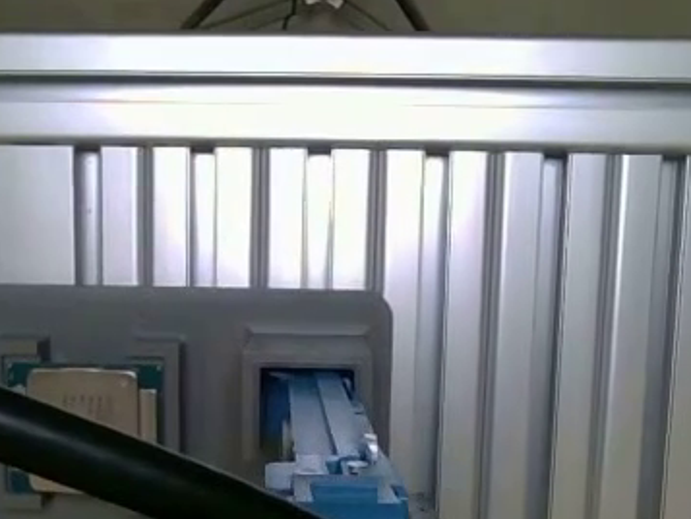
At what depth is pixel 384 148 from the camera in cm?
26.7

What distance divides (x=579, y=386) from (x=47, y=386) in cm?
18.1

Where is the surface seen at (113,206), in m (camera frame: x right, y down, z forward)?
(-0.081, -0.018, 0.260)

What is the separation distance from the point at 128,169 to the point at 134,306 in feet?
0.16

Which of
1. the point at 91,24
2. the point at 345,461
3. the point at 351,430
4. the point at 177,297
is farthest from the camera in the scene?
the point at 91,24

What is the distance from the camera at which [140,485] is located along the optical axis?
0.242 ft

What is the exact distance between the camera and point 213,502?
77 millimetres

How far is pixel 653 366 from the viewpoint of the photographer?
27.2cm

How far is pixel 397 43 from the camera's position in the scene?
0.27 m

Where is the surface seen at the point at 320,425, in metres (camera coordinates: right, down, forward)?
(-0.006, 0.038, 0.174)

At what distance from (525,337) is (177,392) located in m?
0.12

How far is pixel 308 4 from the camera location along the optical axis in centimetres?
97.2

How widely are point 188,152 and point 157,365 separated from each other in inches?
2.91

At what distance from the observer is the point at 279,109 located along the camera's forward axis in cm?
26.3

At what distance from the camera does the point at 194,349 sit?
254mm

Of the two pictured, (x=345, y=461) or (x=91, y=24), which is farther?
(x=91, y=24)

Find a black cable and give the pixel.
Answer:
(51, 436)

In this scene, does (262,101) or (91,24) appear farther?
(91,24)
